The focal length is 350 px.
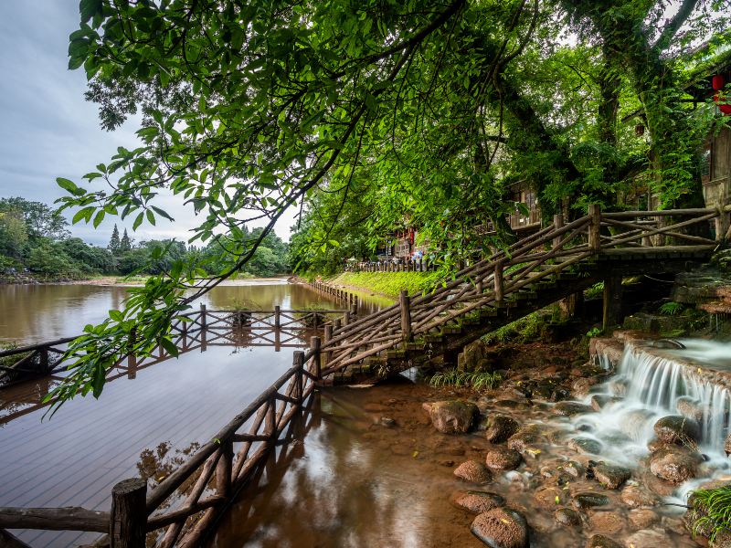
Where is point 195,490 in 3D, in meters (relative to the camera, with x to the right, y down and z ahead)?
(-1.83, 2.33, 3.79)

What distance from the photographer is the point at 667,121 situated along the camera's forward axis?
27.0ft

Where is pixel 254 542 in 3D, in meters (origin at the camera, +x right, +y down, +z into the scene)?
(-1.21, 2.94, 3.84)

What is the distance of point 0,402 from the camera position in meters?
7.90

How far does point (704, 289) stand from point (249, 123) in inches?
374

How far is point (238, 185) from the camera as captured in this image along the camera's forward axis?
177 cm

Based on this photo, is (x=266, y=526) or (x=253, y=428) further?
(x=253, y=428)

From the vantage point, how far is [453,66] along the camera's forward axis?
3.55m

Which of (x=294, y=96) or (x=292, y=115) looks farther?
(x=292, y=115)

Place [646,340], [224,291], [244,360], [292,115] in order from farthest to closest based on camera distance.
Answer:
[224,291] → [244,360] → [646,340] → [292,115]

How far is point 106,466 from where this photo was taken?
5.34m

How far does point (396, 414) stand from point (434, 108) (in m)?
5.52

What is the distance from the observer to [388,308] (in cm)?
872

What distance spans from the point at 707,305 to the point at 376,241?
265 inches

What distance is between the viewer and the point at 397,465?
5.23m

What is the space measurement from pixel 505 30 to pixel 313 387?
7983mm

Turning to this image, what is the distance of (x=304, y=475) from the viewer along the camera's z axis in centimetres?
509

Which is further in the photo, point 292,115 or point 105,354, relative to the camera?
point 292,115

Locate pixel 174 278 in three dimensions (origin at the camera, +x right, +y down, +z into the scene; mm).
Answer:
(-848, 18, 1563)

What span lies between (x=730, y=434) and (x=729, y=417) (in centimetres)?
32

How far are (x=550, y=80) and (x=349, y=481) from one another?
1156cm

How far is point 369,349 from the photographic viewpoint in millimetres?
8781

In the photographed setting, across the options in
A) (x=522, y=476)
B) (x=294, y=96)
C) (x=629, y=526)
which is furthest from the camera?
(x=522, y=476)
